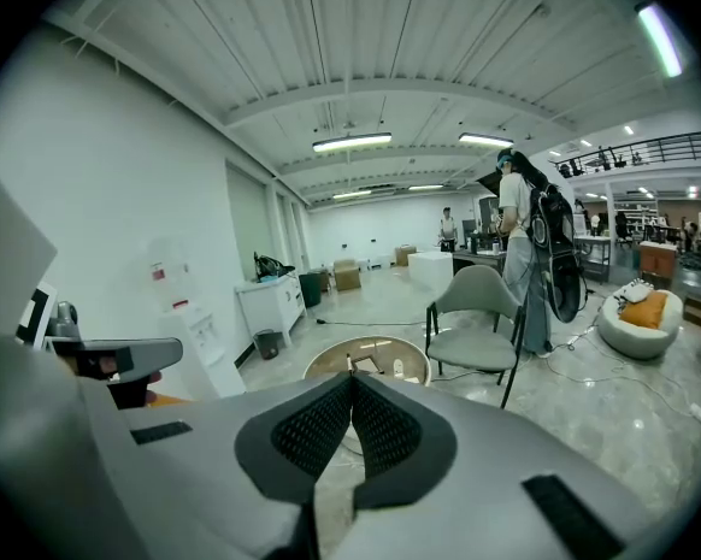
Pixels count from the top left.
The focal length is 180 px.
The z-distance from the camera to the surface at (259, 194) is 3.12 m.
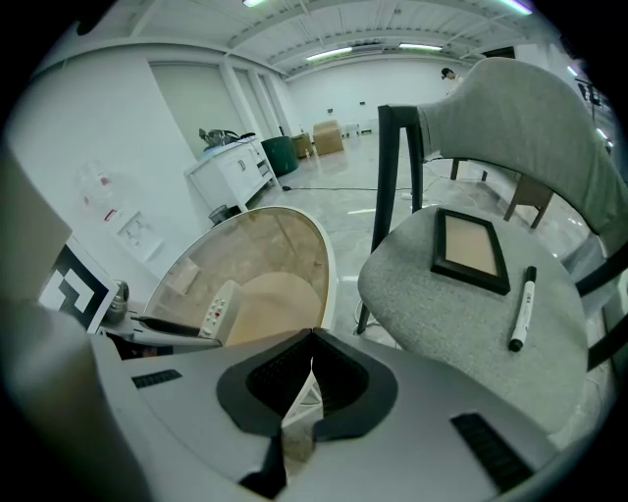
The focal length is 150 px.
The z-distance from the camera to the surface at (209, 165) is 1.15 m.
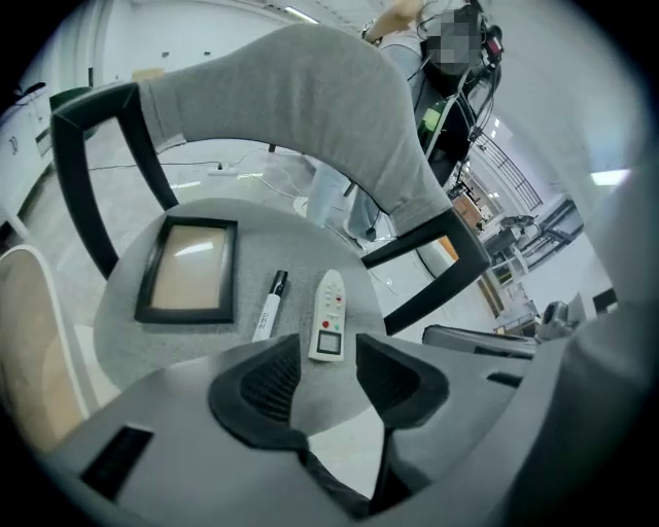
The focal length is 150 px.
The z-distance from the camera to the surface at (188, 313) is 0.13 m.
